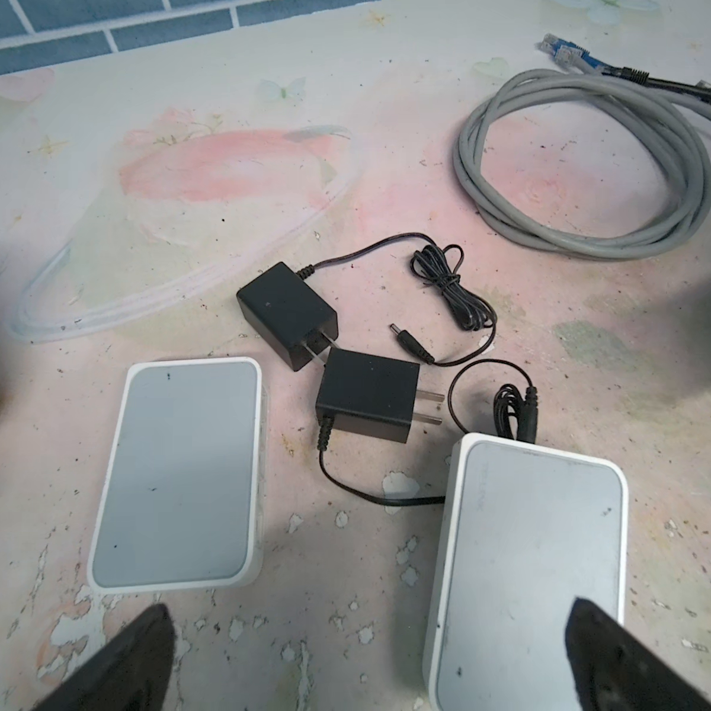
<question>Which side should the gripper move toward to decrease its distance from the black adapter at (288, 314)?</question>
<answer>Left.</answer>
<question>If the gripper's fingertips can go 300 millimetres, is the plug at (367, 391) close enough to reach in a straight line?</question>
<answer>Yes.</answer>
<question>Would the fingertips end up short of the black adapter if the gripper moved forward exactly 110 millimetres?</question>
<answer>Yes.</answer>
